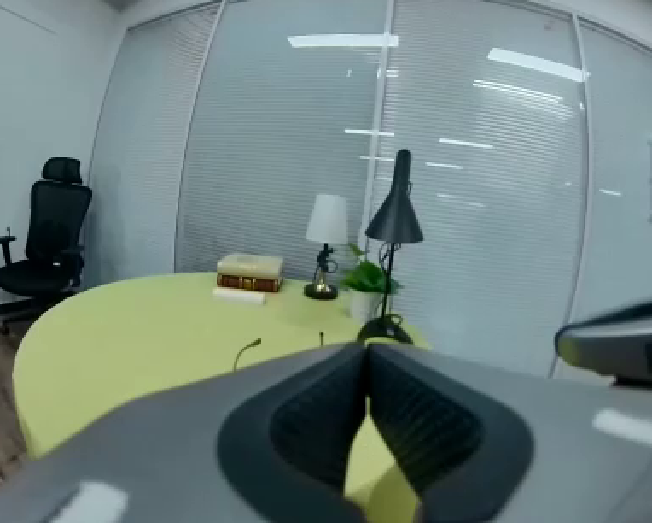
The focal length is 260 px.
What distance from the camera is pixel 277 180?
124.0 centimetres

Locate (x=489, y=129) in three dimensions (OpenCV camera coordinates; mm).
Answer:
(764, -605, 952)

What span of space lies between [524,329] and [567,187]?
0.744 meters

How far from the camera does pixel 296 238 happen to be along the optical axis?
49.74 inches

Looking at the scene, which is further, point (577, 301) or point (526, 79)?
point (577, 301)

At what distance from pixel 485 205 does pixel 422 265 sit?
40.9cm

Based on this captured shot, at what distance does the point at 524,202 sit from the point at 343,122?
3.154ft

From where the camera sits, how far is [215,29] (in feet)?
3.898

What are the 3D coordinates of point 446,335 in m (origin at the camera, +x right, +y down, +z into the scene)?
(0.570, 0.377, 1.168)

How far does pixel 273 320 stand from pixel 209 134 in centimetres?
116.6

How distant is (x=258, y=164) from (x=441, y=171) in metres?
0.910

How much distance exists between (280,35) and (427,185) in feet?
3.892

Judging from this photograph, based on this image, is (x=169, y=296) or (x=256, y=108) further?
(x=256, y=108)

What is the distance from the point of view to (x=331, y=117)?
1123 millimetres

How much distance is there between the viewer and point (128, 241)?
1.575 metres

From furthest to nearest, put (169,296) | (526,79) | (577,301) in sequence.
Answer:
(577,301) → (526,79) → (169,296)

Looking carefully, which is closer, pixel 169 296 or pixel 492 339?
pixel 169 296

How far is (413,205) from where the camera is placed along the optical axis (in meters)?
1.104

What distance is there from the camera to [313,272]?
1.269 metres

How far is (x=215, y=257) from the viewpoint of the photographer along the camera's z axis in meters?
1.395

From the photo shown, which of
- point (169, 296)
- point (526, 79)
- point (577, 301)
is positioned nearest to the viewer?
point (169, 296)

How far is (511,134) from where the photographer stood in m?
0.928

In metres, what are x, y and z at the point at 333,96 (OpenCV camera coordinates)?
(0.022, -0.809, 1.103)
